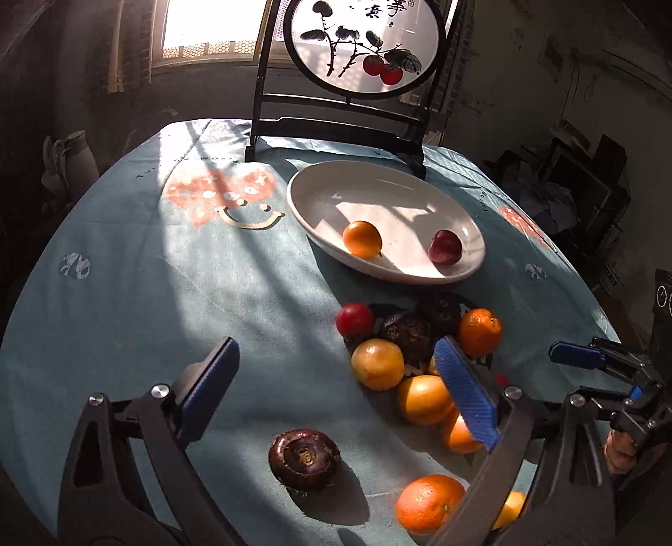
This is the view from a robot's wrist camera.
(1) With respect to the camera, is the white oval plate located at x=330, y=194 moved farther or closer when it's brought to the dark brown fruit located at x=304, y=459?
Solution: Closer
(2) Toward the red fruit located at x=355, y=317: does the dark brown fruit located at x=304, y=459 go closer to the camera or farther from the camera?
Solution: Farther
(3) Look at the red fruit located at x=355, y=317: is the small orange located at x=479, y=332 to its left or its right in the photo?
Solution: Right
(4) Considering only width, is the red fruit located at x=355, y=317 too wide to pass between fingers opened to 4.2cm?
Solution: No
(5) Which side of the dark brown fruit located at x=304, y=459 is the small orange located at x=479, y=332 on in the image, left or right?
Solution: Right
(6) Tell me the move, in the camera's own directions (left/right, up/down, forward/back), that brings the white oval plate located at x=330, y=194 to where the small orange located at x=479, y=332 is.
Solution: 13.0cm right, 15.4cm down, 15.0cm back
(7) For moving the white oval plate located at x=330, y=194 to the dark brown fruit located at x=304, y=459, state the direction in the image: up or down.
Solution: Down
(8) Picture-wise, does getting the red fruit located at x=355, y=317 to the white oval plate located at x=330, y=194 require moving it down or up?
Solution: Up
